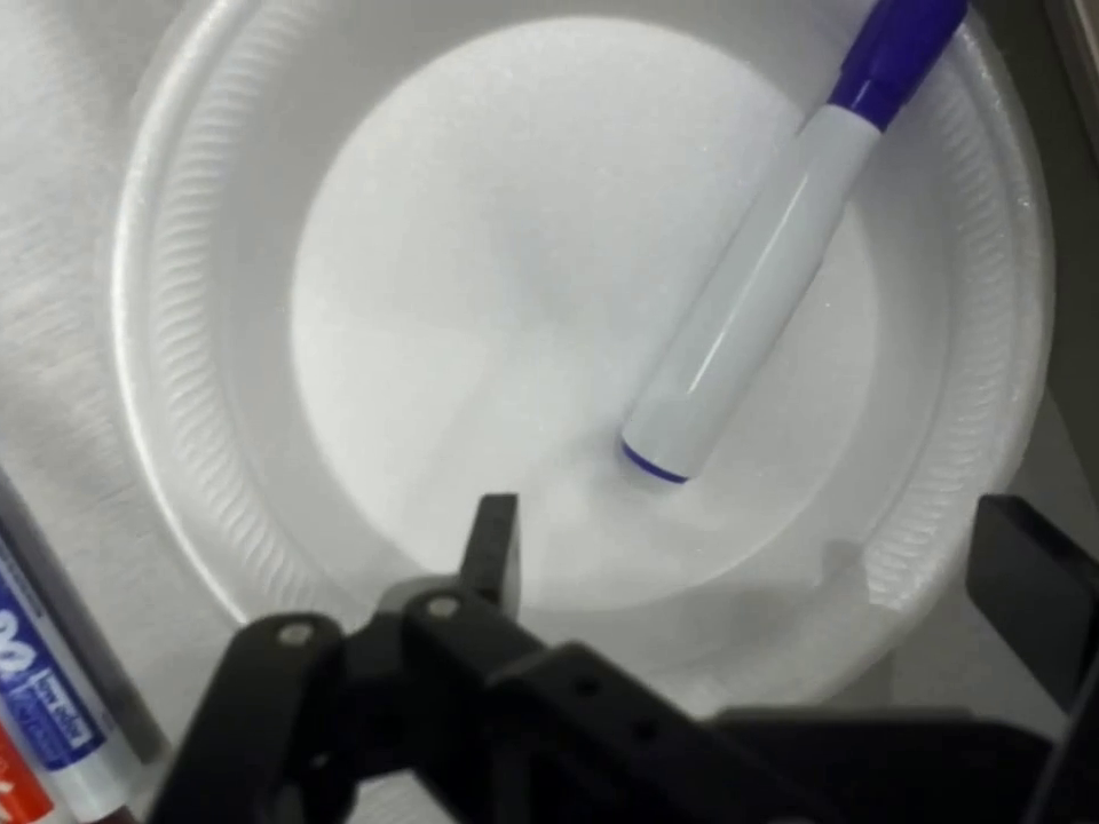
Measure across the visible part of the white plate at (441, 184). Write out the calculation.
True size ~ 22.4 cm
Edges: (116, 355), (1044, 355)
Apparent size = 1044 - 116 = 928 px
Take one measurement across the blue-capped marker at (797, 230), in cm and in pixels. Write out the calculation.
True size ~ 2.2 cm
Edges: (753, 205), (826, 247)
Apparent size = sqrt((826 - 753)**2 + (247 - 205)**2) = 84 px
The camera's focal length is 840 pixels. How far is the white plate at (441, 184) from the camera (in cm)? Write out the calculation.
Depth = focal length * true size / apparent size = 840 * 22.4 / 928 = 20.3 cm
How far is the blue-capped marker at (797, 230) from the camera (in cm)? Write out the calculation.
Depth = focal length * true size / apparent size = 840 * 2.2 / 84 = 22.0 cm
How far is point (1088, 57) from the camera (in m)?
0.178
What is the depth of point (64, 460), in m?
0.213
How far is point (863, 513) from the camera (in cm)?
22.8
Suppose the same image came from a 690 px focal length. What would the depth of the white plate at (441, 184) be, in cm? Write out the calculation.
Depth = focal length * true size / apparent size = 690 * 22.4 / 928 = 16.7 cm
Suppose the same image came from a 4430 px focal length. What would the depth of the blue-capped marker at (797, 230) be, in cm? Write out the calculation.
Depth = focal length * true size / apparent size = 4430 * 2.2 / 84 = 116.0 cm
